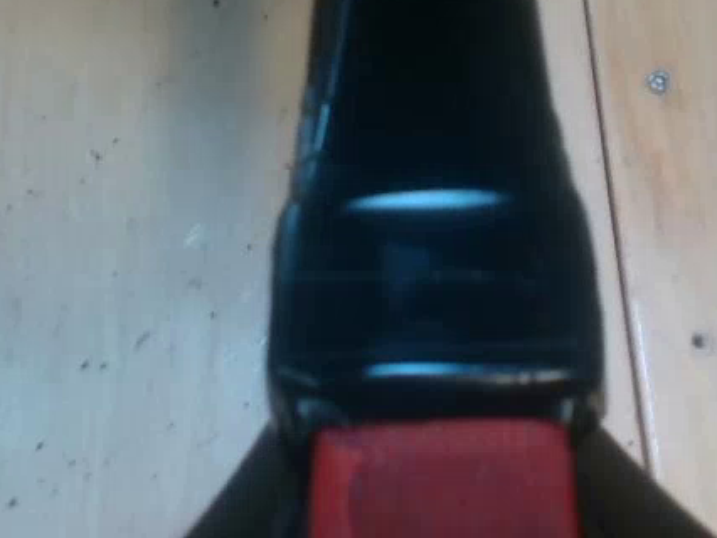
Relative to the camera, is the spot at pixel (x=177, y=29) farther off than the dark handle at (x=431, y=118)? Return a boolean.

True

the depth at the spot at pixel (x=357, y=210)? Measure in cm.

9.2 centimeters.

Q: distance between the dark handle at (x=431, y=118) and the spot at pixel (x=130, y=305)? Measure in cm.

18.1 centimeters.

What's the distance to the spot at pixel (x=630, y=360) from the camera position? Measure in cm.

25.6 centimeters.

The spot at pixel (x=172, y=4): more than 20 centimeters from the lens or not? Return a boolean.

True

